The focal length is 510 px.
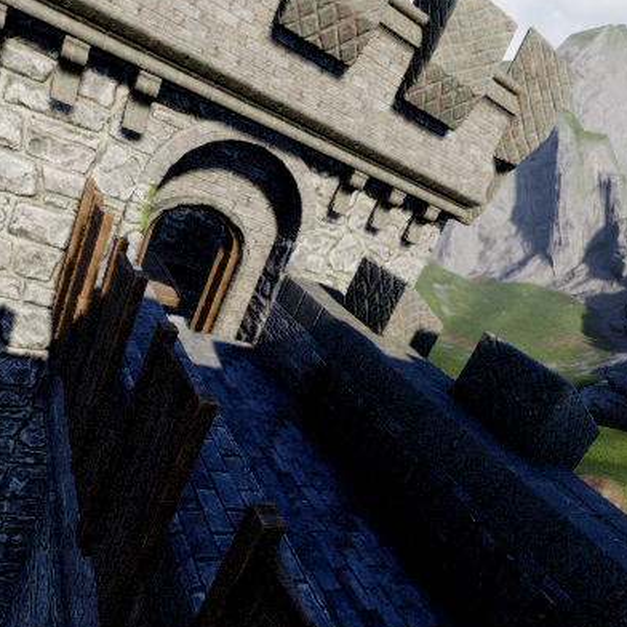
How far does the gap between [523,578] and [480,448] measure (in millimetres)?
1339

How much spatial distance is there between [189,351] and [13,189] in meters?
3.72

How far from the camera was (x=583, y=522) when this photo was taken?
5007 millimetres

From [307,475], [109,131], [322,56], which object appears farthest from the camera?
[322,56]

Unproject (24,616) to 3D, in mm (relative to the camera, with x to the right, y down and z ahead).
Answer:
(-5391, 5658, 8850)

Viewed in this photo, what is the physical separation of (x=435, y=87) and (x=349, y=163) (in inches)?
71.9

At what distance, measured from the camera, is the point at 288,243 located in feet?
33.1

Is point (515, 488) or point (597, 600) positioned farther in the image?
point (515, 488)

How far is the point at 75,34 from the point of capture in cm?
666

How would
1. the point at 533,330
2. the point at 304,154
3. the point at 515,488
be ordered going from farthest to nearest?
the point at 533,330 → the point at 304,154 → the point at 515,488

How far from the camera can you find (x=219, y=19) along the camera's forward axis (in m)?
7.34

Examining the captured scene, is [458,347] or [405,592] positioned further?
[458,347]

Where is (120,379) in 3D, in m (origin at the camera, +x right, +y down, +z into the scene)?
(-2.01, 0.70, 5.15)

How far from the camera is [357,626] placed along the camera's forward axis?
15.7 feet

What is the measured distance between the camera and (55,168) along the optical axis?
7.51m

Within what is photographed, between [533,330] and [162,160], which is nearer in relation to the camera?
[162,160]

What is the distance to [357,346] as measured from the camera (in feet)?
25.8

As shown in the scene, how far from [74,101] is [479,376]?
669 centimetres

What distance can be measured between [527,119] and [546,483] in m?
7.57

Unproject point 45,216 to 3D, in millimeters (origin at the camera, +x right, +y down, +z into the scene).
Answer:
(-4154, -1478, 7709)

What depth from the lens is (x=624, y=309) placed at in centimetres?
7877

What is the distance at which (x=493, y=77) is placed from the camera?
393 inches

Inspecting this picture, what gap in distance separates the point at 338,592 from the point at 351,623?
1.15 ft
